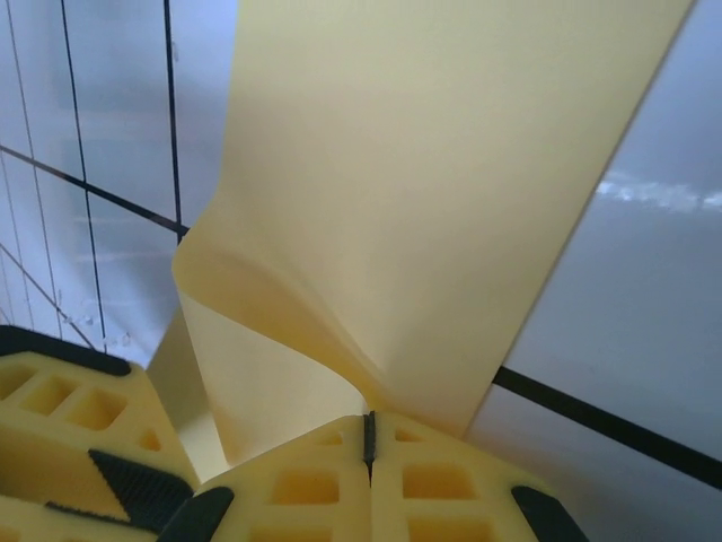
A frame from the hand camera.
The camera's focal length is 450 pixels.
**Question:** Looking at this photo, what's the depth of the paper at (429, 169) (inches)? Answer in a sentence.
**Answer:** From the lens, the paper at (429, 169) is about 3.2 in away.

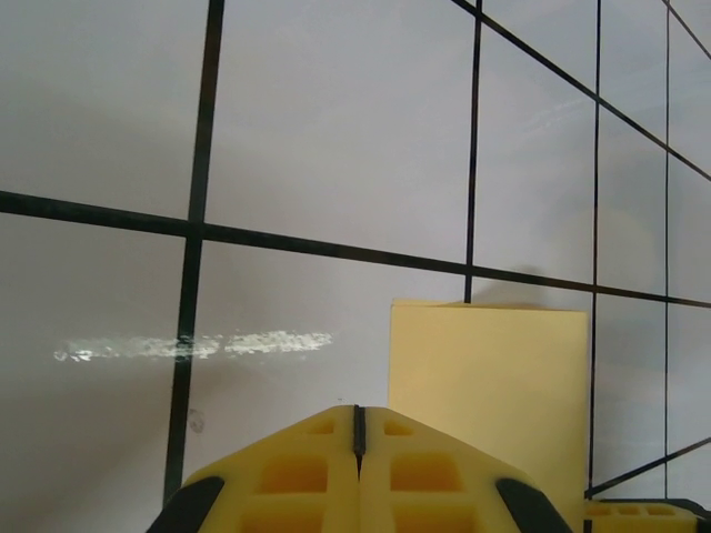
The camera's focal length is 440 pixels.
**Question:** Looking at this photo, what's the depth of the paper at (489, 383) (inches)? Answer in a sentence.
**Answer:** From the lens, the paper at (489, 383) is about 6.2 in away.

